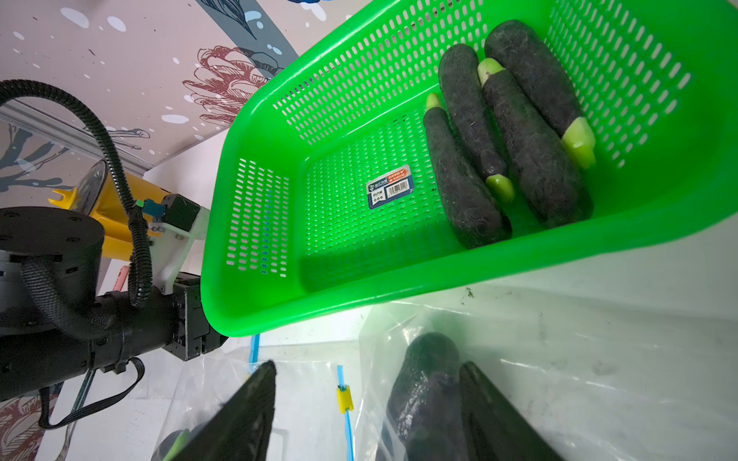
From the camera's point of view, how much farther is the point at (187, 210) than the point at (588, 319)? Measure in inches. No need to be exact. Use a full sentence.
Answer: The extra depth of the point at (187, 210) over the point at (588, 319) is 4 in.
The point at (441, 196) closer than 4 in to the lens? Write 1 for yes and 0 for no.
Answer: 0
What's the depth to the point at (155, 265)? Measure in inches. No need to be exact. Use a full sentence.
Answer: The z-distance from the camera to the point at (155, 265) is 10 in.
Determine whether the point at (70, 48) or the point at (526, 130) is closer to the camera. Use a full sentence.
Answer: Looking at the point at (70, 48) and the point at (526, 130), what sits nearer the lens is the point at (526, 130).
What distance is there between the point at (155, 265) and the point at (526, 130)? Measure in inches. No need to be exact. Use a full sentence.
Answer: The distance from the point at (155, 265) to the point at (526, 130) is 14 in.
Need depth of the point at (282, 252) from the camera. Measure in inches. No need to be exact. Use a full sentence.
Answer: In camera coordinates, the point at (282, 252) has a depth of 12 in.
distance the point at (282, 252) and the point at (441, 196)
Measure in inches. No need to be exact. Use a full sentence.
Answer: The Euclidean distance from the point at (282, 252) to the point at (441, 196) measures 8 in.
